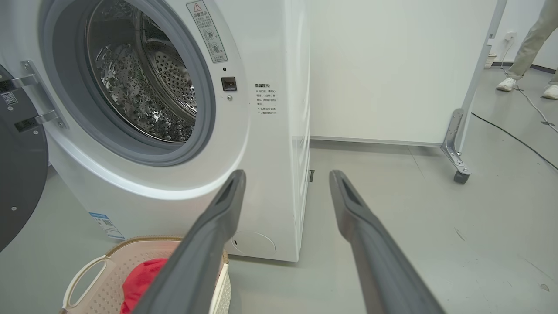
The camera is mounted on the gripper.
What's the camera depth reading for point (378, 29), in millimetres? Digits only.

661

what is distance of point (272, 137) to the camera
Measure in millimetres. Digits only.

326

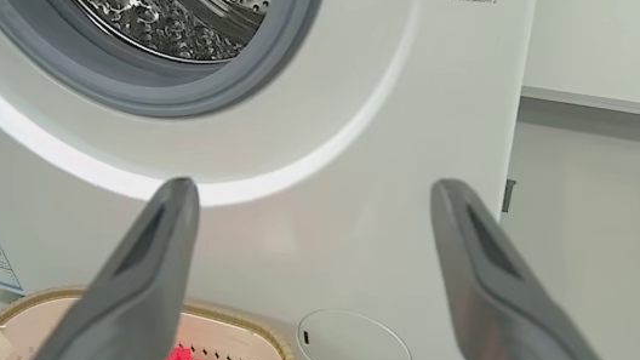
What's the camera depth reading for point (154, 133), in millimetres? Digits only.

478

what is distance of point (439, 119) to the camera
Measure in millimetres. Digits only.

373

